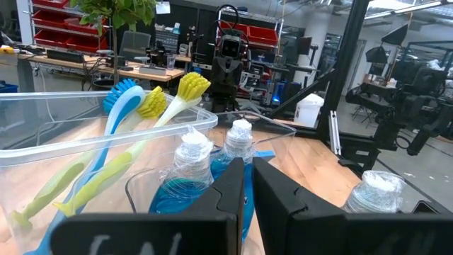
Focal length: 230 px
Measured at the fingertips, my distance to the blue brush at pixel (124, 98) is 29.6 centimeters.
